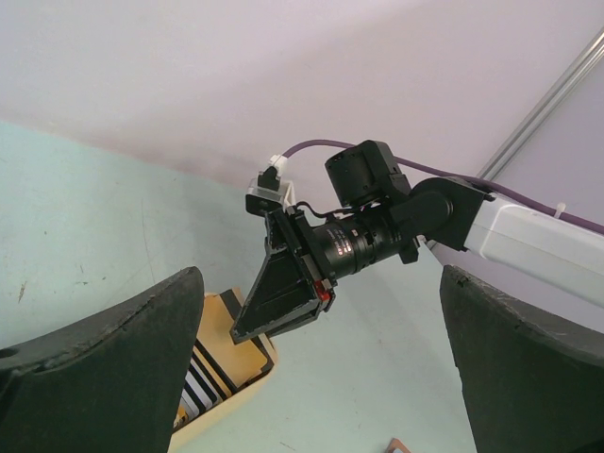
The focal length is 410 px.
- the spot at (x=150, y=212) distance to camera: 20.3 inches
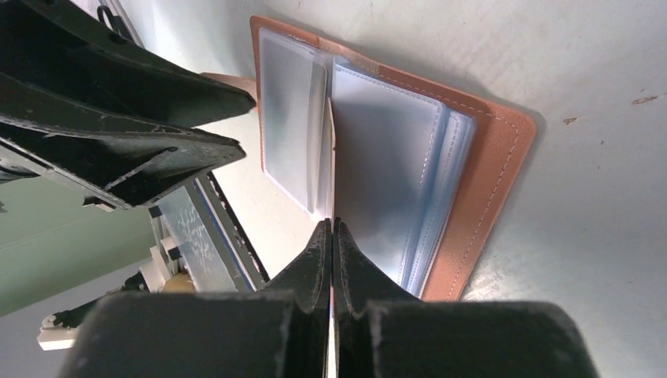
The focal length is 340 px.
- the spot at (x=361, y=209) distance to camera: 6.4 inches
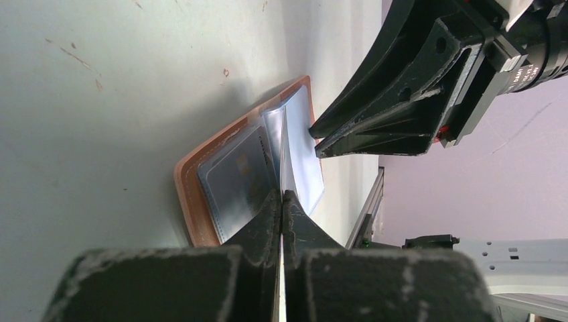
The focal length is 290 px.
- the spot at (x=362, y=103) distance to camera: 8.2 inches
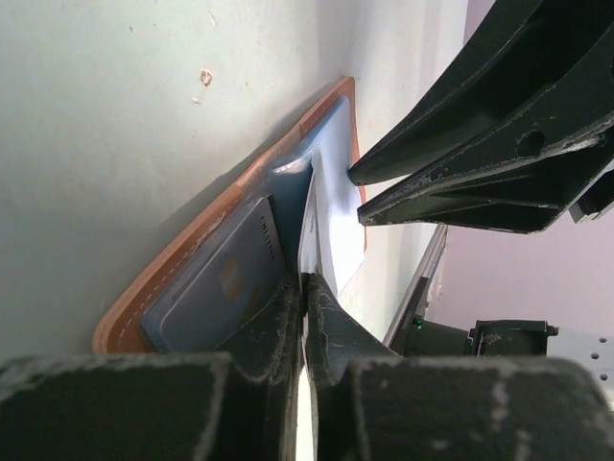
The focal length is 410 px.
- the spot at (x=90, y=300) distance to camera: 3.4 inches
